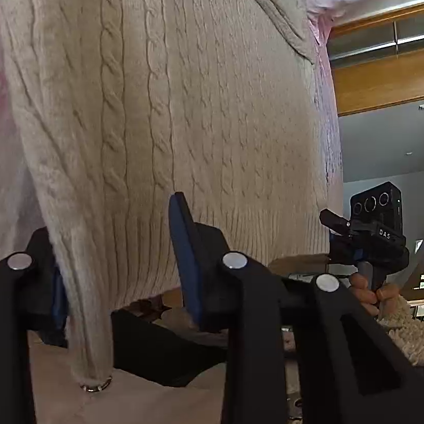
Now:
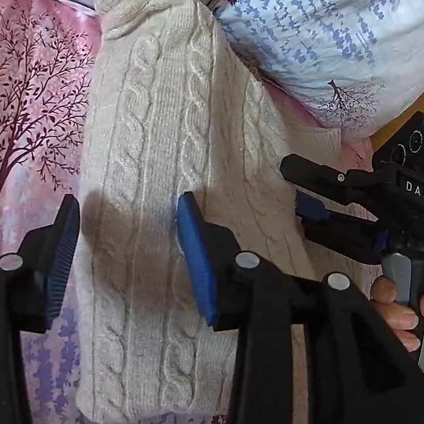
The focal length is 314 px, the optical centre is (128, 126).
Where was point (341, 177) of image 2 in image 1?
moved
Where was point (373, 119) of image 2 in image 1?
out of view
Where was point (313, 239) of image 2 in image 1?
moved
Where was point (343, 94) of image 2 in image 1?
out of view
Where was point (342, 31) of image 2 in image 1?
out of view
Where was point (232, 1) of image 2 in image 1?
out of view
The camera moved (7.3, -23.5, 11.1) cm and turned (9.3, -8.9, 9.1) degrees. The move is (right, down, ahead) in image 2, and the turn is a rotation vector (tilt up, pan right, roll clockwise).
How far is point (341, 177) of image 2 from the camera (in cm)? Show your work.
Match in image 1: it moved, so can't triangulate
Estimated depth ≈ 16.1 cm
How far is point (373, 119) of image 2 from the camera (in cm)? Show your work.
Match in image 1: out of view, so can't triangulate
Estimated depth ≈ 32.4 cm
